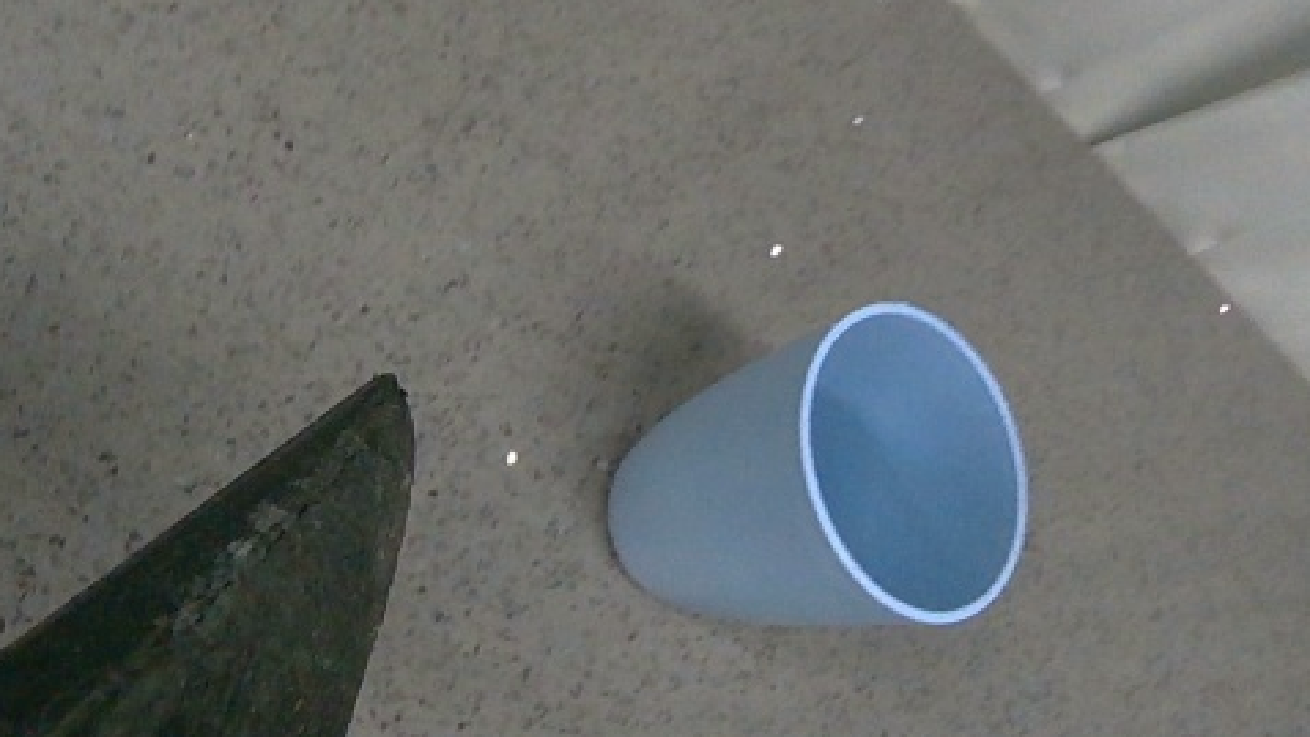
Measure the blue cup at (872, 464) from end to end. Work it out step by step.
Actual span ≈ 11.2 cm
Opposite edges: (623, 464), (1023, 464)
Span in the image = 1023 − 623 = 400 px
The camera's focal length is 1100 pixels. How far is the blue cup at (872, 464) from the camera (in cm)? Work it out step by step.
Distance = focal length × actual span / span in the image = 1100 × 11.2 / 400 = 30.8 cm
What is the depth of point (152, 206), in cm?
27.2
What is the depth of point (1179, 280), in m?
0.62
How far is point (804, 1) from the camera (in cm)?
48.1
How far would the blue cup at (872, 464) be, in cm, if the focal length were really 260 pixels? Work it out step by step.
Distance = focal length × actual span / span in the image = 260 × 11.2 / 400 = 7.3 cm
